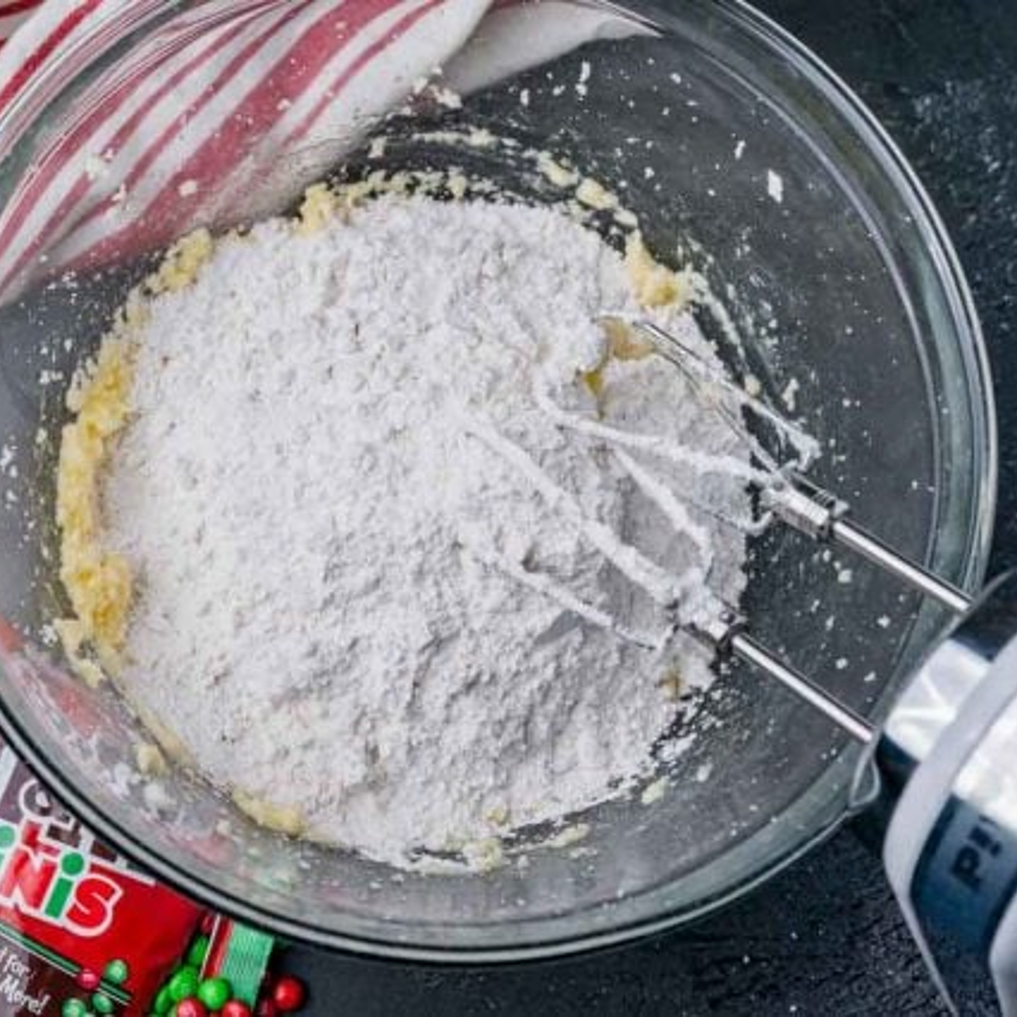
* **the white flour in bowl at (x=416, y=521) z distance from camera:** 64.9 centimeters
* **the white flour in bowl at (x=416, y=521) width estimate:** 16.0 centimeters
